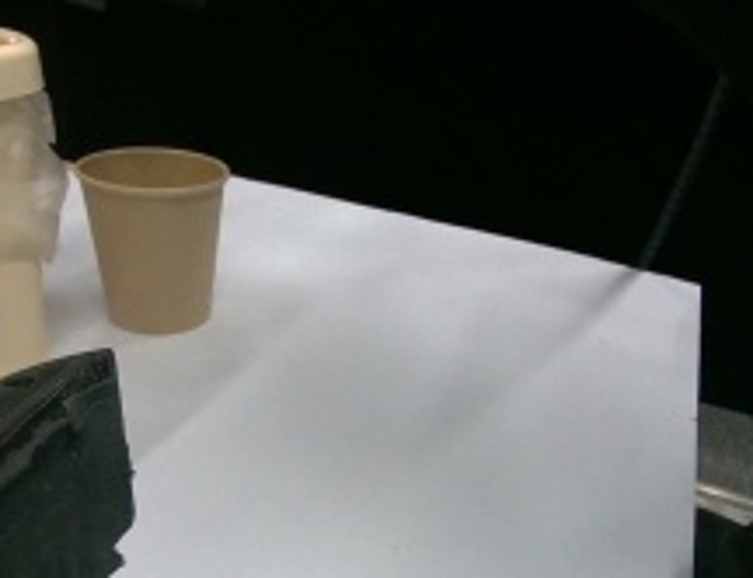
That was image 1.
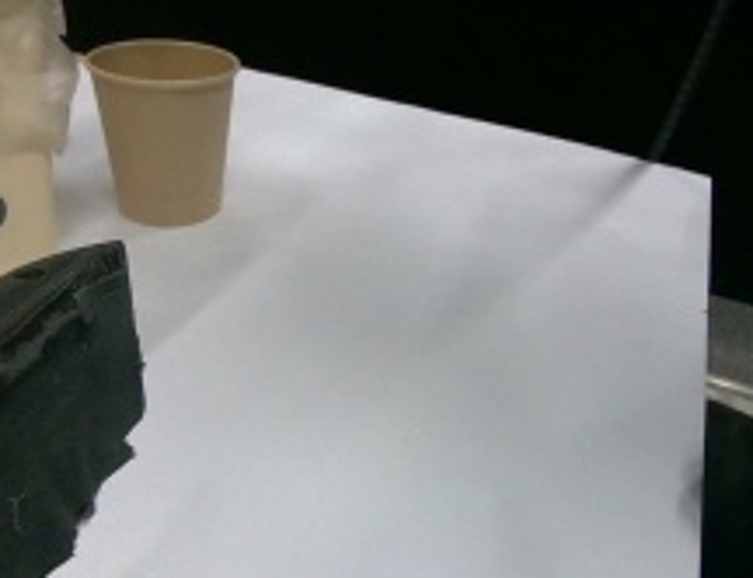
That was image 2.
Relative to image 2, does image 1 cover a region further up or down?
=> up
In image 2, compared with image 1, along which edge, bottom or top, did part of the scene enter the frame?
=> bottom
